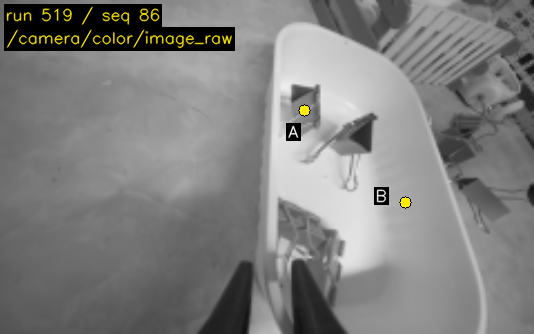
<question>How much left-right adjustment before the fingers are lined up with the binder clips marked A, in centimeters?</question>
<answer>3.3 cm to the right</answer>
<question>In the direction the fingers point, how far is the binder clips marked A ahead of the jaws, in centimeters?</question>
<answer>about 11.5 cm</answer>
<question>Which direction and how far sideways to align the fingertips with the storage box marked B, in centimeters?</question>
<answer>13.7 cm to the right</answer>
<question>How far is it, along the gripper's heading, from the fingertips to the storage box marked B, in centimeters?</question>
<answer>about 8.8 cm</answer>
